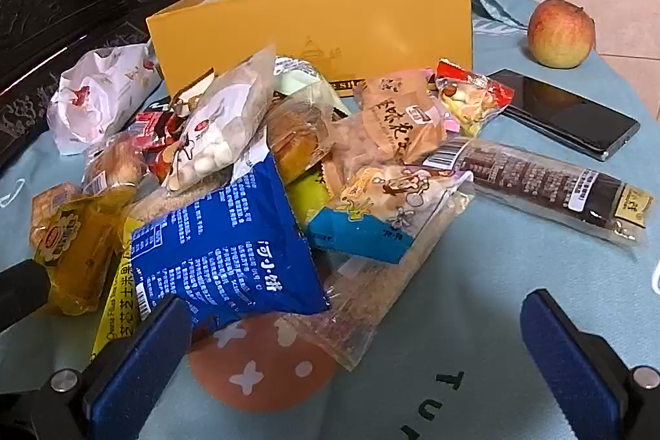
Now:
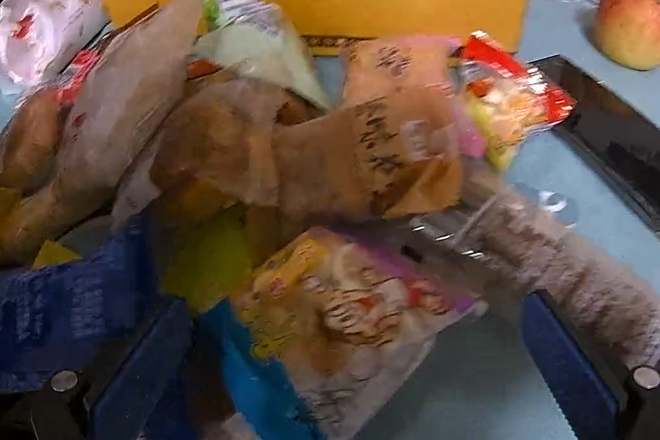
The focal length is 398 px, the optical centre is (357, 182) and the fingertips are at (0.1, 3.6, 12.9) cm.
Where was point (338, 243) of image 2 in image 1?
[385, 166]
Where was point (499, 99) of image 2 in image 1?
[463, 96]
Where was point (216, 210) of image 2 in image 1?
[302, 172]
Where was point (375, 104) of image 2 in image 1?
[387, 102]
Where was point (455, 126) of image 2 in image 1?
[437, 108]
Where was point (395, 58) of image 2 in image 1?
[392, 84]
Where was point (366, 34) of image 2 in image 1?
[367, 76]
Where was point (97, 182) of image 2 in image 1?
[220, 162]
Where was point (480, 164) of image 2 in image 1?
[458, 133]
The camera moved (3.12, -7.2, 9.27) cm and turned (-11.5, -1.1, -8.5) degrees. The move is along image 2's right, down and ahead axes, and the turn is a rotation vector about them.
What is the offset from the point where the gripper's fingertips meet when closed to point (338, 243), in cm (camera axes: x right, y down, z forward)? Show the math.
Same point in image 1: (385, 166)
Lens distortion: small
Without the rotation = (385, 166) rotated by (11.5, 1.1, 8.5) degrees = (402, 90)
Disparity in y = 90 − 243 = -153 px
Pixels from centre = 90 − 182 = -92 px
Depth = (focal length × move down − pixels from centre × move ahead) ÷ disparity = (398 × (-7.2) − (-92) × 9.27) ÷ (-153) = (-2865.6 − (-852.84)) ÷ (-153) = -2012.76 ÷ (-153) = 13.2 cm
Right of the camera = (x − centre x) × depth ÷ focal length = (338 − 357) × 13.2 ÷ 398 = -0.6 cm
Down from the camera = (y − centre y) × depth ÷ focal length = (243 − 182) × 13.2 ÷ 398 = 2.0 cm
From the fingertips = (right, down, depth) − fingertips = (-0.6, 2.0, 13.2) − (0.1, 3.6, 12.9) = (-0.7, -1.6, 0.3) cm
Between the fingers? maybe
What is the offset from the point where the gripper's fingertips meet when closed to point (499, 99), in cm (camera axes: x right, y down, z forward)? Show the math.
Same point in image 1: (463, 96)
Lens distortion: small
Without the rotation = (463, 96) rotated by (11.5, 1.1, 8.5) degrees = (497, 26)
Disparity in y = 26 − 99 = -73 px
Pixels from centre = 26 − 182 = -156 px
Depth = (focal length × move down − pixels from centre × move ahead) ÷ disparity = (398 × (-7.2) − (-156) × 9.27) ÷ (-73) = (-2865.6 − (-1446.12)) ÷ (-73) = -1419.48 ÷ (-73) = 19.4 cm
Right of the camera ≈ 7.4 cm
Down from the camera ≈ -4.3 cm
From the fingertips = (right, down, depth) − fingertips = (7.4, -4.3, 19.4) − (0.1, 3.6, 12.9) = (7.3, -7.9, 6.5) cm
Between the fingers? no
